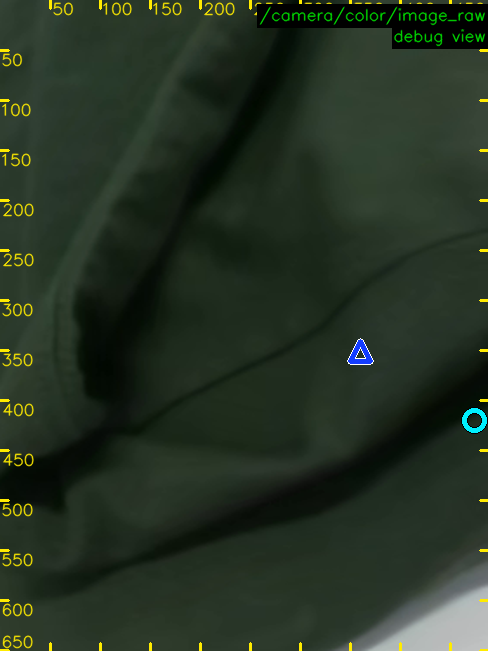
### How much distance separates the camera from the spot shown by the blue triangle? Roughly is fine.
9 inches

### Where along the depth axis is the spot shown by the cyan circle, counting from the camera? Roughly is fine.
9 inches

